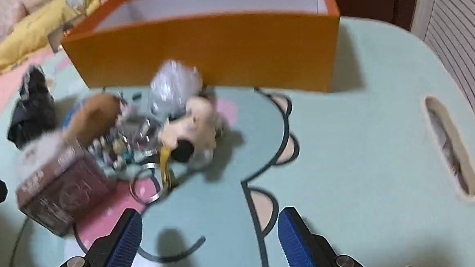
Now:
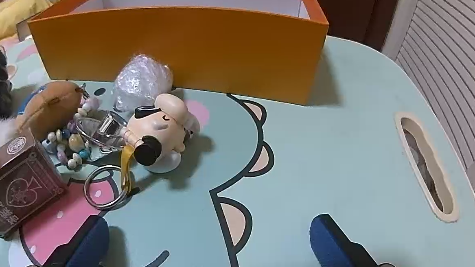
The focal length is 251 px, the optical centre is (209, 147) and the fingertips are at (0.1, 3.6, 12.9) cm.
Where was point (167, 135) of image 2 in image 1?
[198, 136]
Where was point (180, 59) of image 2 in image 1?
[208, 61]
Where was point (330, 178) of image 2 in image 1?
[352, 163]
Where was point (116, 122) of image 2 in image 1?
[153, 126]
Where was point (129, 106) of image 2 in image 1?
[164, 110]
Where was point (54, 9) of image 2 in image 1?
[83, 26]
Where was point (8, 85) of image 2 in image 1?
[49, 98]
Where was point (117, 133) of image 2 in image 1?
[155, 136]
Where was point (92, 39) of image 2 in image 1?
[124, 51]
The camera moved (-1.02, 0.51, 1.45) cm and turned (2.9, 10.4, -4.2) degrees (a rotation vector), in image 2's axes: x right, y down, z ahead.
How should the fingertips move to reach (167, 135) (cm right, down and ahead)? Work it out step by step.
In image 1: (198, 136)
Lens distortion: small
With the camera's turn undone = (198, 136) rotated by (-2.9, -10.4, 4.2) degrees = (152, 146)
Parallax in x = 152 - 167 = -15 px
Pixels from centre = 152 - 209 = -57 px
Depth = (focal length × move right - pixels from centre × move ahead) / parallax = (251 × (-1.02) - (-57) × 1.45) / (-15) = (-256.02 - (-82.65)) / (-15) = -173.37 / (-15) = 11.6 cm
Right of the camera = (x - centre x) × depth / focal length = (167 - 209) × 11.6 / 251 = -1.9 cm
Down from the camera = (y - centre y) × depth / focal length = (135 - 147) × 11.6 / 251 = -0.6 cm
From the fingertips = (right, down, depth) - fingertips = (-1.9, -0.6, 11.6) - (0.1, 3.6, 12.9) = (-2.0, -4.2, -1.3) cm
If I closed now, would that point be between the fingertips? no
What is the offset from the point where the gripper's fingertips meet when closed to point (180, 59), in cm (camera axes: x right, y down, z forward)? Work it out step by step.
In image 1: (208, 61)
Lens distortion: too large to triangulate
Depth by eye ≈ 16.9 cm
Right of the camera ≈ -2.0 cm
Down from the camera ≈ -6.2 cm
From the fingertips = (right, down, depth) - fingertips = (-2.0, -6.2, 16.9) - (0.1, 3.6, 12.9) = (-2.1, -9.8, 4.0) cm
If I closed now, would that point be between the fingertips? no
